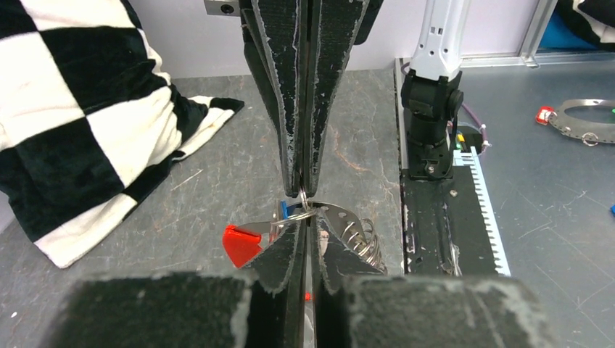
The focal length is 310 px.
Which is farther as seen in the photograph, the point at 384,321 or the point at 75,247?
the point at 75,247

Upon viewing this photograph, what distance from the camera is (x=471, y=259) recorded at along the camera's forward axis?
0.42m

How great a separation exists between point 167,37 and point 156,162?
40.5 centimetres

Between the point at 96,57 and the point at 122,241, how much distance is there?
11.98 inches

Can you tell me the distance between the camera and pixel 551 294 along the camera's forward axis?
375 millimetres

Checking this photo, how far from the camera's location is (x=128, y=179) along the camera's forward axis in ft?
1.79

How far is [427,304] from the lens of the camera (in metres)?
0.03

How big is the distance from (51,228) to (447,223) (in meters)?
0.61

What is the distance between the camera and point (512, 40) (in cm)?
71.4

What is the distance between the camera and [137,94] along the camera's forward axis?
0.55 metres

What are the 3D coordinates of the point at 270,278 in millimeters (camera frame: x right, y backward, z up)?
(-10, -73, -24)

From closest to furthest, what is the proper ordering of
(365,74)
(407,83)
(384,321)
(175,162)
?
(384,321) → (407,83) → (175,162) → (365,74)

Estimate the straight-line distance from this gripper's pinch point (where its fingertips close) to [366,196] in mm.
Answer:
374

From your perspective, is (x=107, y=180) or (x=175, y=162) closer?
(x=107, y=180)

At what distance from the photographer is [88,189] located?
1.674 ft

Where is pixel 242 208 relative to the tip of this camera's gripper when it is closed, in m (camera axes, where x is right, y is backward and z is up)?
(-0.116, -0.380, -0.038)

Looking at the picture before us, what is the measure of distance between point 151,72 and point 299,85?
0.58 m

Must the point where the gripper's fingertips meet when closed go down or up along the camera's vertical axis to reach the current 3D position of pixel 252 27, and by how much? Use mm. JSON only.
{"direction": "up", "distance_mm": 80}

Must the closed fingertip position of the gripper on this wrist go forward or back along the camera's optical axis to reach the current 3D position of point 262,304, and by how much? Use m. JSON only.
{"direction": "back", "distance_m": 0.112}

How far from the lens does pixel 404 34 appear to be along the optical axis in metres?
0.74

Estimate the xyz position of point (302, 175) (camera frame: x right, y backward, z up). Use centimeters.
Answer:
(-0.4, -12.4, 0.0)

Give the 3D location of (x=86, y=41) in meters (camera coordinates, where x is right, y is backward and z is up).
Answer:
(-0.362, -0.498, 0.214)

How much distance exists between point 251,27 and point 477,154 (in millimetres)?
518

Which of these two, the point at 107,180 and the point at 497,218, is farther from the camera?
the point at 107,180

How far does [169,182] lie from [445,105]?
50.1 centimetres

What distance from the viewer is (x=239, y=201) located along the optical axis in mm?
539

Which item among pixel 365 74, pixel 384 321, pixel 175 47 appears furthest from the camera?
pixel 175 47
